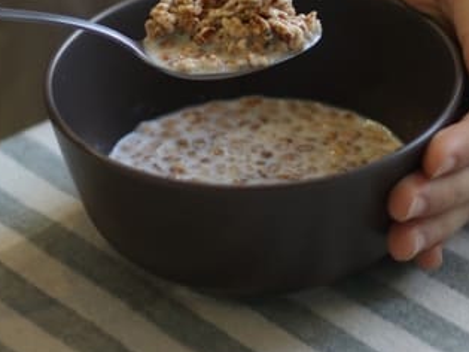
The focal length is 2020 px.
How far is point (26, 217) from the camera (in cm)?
75.9
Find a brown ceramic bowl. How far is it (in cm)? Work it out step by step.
Location: (276, 215)
Edge pixels: (76, 185), (460, 96)
Size in pixels = √((460 - 76)² + (185 - 96)²) = 394 px
True size ≈ 13.5 cm
Depth = focal length · true size / size in pixels = 2020 · 13.5 / 394 = 69.2 cm
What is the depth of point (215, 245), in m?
0.671
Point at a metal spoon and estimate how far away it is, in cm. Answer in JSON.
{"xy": [33, 17], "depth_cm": 70.0}
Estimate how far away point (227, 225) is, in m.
0.665
